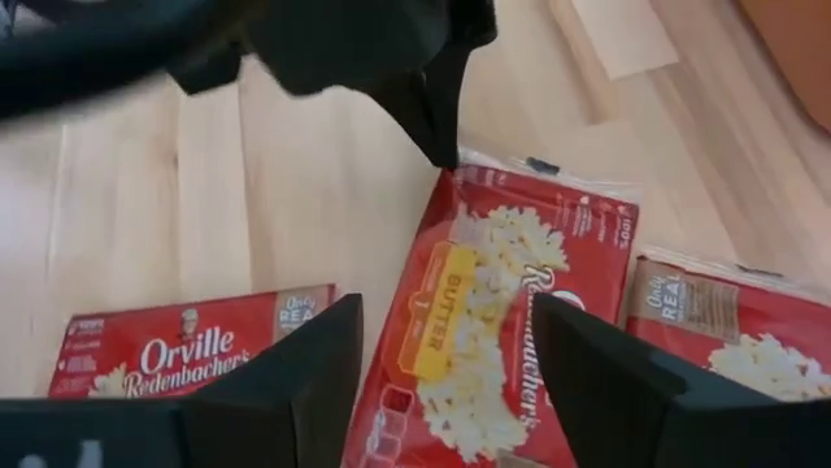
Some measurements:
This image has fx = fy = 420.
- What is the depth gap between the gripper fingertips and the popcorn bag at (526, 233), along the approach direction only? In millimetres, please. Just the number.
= 108
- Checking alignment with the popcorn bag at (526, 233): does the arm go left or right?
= right
